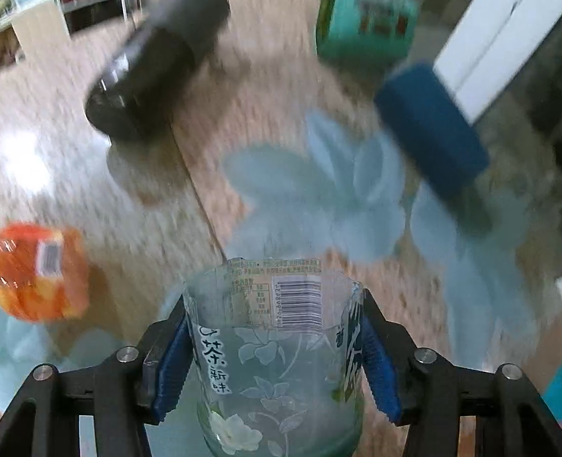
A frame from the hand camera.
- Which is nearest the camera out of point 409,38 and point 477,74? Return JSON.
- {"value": "point 409,38"}
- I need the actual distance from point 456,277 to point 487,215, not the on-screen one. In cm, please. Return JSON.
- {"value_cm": 9}
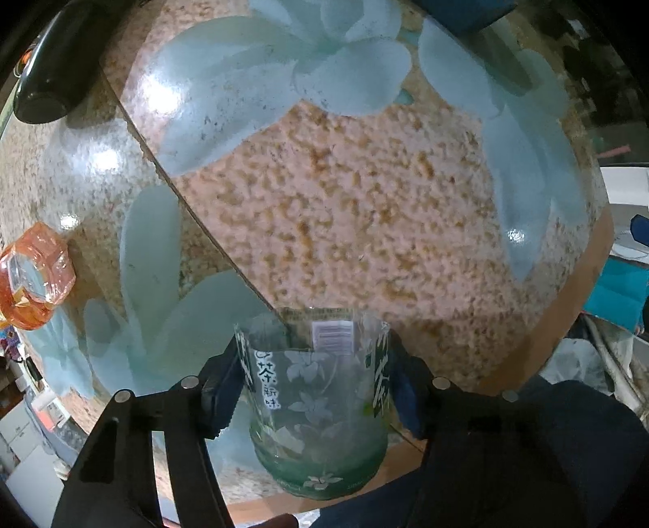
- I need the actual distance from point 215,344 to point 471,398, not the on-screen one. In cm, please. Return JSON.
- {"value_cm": 12}
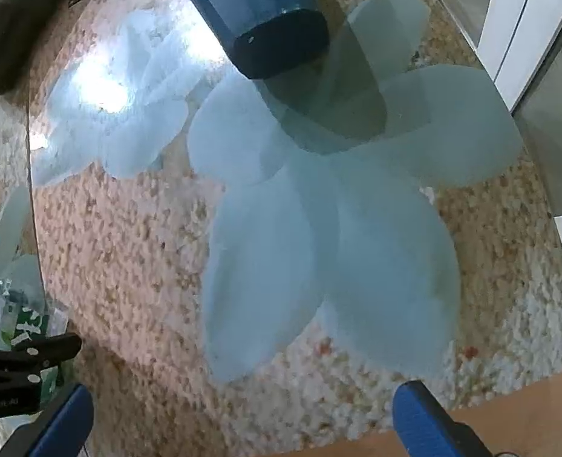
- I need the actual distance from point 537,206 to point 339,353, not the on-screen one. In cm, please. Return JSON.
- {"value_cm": 13}
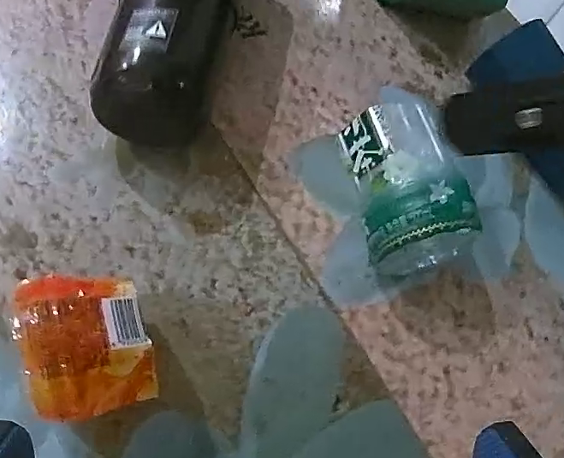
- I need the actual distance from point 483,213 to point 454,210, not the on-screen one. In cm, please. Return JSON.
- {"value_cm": 10}
